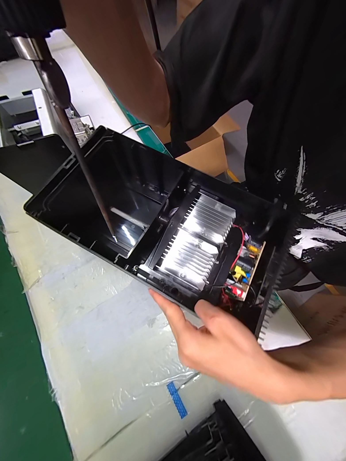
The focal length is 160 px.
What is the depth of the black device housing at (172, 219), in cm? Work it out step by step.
Opposite edges: (31, 197), (268, 304)
Physical span ≈ 47.6 cm
Span in pixels = sqrt((268 - 31)^2 + (304 - 197)^2) = 260 px
Depth = focal length * physical span / span in pixels = 160 * 47.6 / 260 = 29.3 cm
